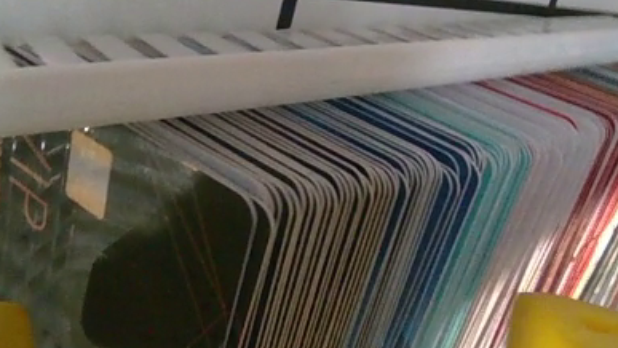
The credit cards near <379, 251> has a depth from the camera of 9 cm.
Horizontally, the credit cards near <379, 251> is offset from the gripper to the right.
